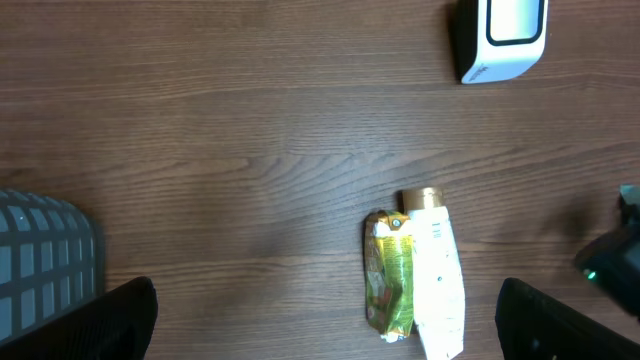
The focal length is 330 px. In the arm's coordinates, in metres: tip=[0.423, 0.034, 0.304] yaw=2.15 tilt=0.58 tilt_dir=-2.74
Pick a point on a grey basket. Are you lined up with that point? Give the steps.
Grey basket: at (52, 243)
Where the gripper would land: (292, 236)
Offset right in the image ~ -0.213 m
Offset up in the image ~ -0.002 m
Image right, in the arm's axes = (cos(yaw), sin(yaw)) = (cos(2.15), sin(2.15)) = (-0.547, 0.837)
Image up, in the arm's axes = (-sin(yaw), cos(yaw)) = (-0.837, -0.547)
Move = offset right * image right + offset up * image up = -0.213 * (-0.547, 0.837) + (-0.002) * (-0.837, -0.547) = (0.118, -0.177) m
Goal = tip + move = (0.423, 0.034) + (0.118, -0.177) = (0.541, -0.143) m
Distance to move = sqrt(0.118**2 + (-0.177)**2) = 0.213 m
Lined up (within 0.02 m)? 0.213 >= 0.02, so no
